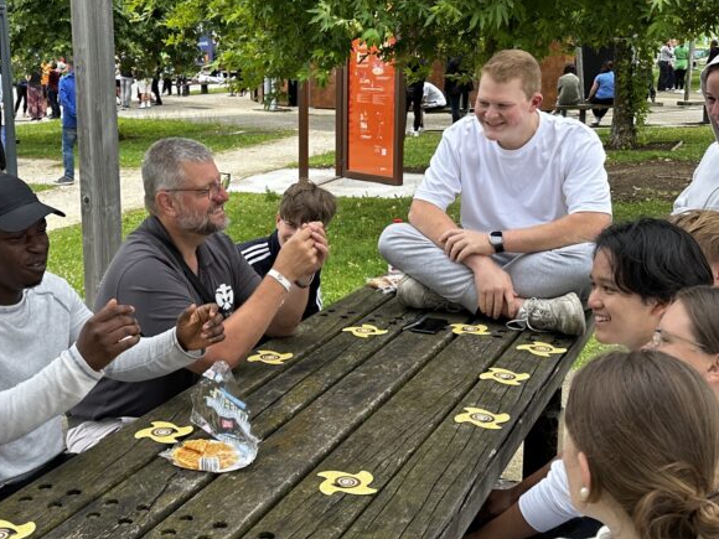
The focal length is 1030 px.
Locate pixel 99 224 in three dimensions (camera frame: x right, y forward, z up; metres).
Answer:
(-1.34, 5.20, 0.23)

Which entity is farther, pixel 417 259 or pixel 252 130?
pixel 252 130

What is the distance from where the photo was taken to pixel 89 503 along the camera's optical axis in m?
2.28

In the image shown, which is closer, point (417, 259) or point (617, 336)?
point (617, 336)

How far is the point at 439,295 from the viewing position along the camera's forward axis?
13.8 feet

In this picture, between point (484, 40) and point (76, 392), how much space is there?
263 inches

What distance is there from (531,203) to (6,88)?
26.0ft

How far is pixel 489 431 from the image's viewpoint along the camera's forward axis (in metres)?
2.87

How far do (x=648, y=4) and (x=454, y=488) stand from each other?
254 inches

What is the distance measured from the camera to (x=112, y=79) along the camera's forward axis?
16.6ft

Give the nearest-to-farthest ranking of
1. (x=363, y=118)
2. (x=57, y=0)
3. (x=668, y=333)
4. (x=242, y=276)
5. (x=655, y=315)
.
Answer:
1. (x=668, y=333)
2. (x=655, y=315)
3. (x=242, y=276)
4. (x=363, y=118)
5. (x=57, y=0)

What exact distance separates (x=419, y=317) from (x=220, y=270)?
2.87 feet

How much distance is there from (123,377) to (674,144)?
15820 millimetres

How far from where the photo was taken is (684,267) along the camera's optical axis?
2.98 metres

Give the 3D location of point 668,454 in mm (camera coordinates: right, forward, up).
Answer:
(502, 1767, -301)

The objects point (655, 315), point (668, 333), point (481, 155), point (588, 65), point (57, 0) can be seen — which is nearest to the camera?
point (668, 333)

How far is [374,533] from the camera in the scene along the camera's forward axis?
223cm

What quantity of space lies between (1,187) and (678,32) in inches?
273

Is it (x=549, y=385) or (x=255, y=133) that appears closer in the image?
(x=549, y=385)

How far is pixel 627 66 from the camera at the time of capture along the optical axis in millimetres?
16132

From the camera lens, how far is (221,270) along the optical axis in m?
3.71

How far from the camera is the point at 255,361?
3.46 m

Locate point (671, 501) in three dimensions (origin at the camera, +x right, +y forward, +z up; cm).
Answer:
(50, 173, -37)
